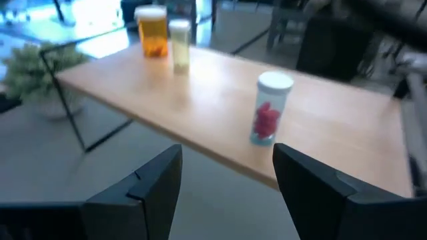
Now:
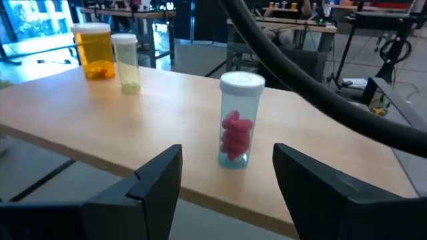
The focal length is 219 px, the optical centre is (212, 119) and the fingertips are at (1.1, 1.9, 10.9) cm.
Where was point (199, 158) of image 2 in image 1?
[234, 134]
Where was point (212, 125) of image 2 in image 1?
[248, 107]
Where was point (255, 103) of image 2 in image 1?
[283, 99]
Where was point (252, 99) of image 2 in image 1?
[281, 97]
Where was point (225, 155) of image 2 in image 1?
[255, 135]
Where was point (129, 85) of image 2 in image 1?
[181, 65]
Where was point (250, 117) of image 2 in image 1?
[279, 108]
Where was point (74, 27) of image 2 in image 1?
[137, 13]
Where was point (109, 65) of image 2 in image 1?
[163, 43]
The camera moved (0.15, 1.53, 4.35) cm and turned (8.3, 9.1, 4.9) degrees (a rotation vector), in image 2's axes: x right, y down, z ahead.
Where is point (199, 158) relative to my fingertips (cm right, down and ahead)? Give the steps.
Same point in image 1: (234, 134)
Lens distortion: small
With the camera's turn undone = (234, 134) rotated by (-8.3, -9.1, -4.9) degrees = (202, 166)
Shift in y = 166 - 158 = 8 px, too small to triangulate
Depth by eye ≈ 16.1 cm
Right of the camera = (x - centre x) × depth / focal length = (199 - 212) × 16.1 / 219 = -1.0 cm
Down from the camera = (y - centre y) × depth / focal length = (158 - 119) × 16.1 / 219 = 2.9 cm
From the fingertips = (right, down, depth) - fingertips = (-1.0, 2.9, 16.1) - (1.1, 1.9, 10.9) = (-2.1, 1.0, 5.2) cm
Between the fingers? no
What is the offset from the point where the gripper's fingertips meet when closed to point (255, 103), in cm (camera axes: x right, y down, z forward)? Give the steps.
Same point in image 1: (283, 99)
Lens distortion: small
With the camera's turn undone = (283, 99) rotated by (-8.3, -9.1, -4.9) degrees = (245, 127)
Shift in y = 127 - 103 = 24 px
Pixels from centre = 127 - 119 = 8 px
Depth = (focal length × move down - pixels from centre × move ahead) / shift = (219 × 1.53 - 8 × 4.35) / 24 = (335.07 - 34.8) / 24 = 300.27 / 24 = 12.5 cm
Right of the camera = (x - centre x) × depth / focal length = (255 - 212) × 12.5 / 219 = 2.5 cm
Down from the camera = (y - centre y) × depth / focal length = (103 - 119) × 12.5 / 219 = -0.9 cm
From the fingertips = (right, down, depth) - fingertips = (2.5, -0.9, 12.5) - (1.1, 1.9, 10.9) = (1.4, -2.8, 1.6) cm
Between the fingers? no
